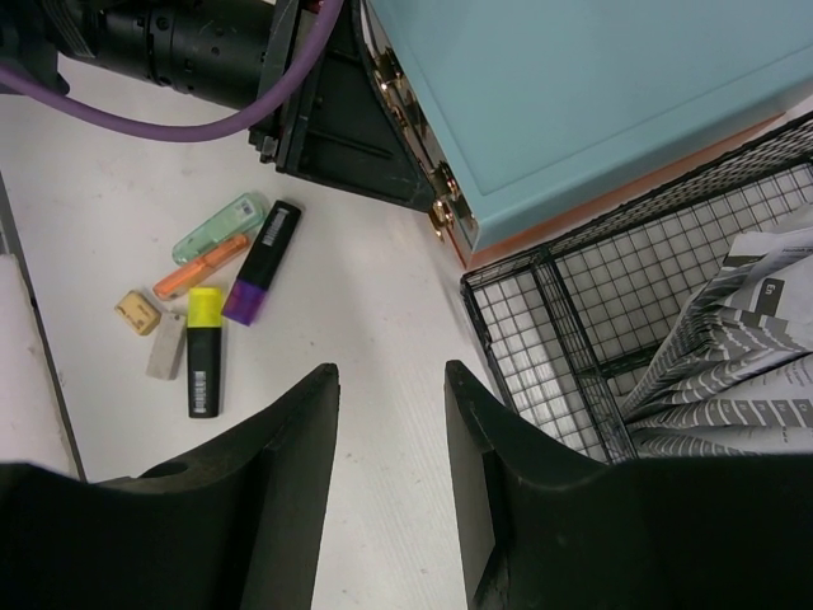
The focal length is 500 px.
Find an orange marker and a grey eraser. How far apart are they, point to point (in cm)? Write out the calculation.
Orange marker: pixel (175, 285), depth ≈ 39.8 cm
Grey eraser: pixel (165, 356), depth ≈ 40.2 cm
Difference across the image ≈ 5.8 cm
Depth difference = 40.2 - 39.8 = 0.4 cm
Total distance = sqrt(difference across the image^2 + depth difference^2) = sqrt(5.8^2 + 0.4^2) = 5.8 cm
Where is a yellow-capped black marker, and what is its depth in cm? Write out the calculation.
Position in the image: (205, 333)
Opposite edges: (202, 417), (205, 288)
Span in pixels = sqrt((205 - 202)^2 + (417 - 288)^2) = 129 px
True span ≈ 10.3 cm
Depth = focal length * true span / span in pixels = 500 * 10.3 / 129 = 39.9 cm
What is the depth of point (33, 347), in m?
0.421
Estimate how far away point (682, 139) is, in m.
0.261
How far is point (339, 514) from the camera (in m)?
0.392
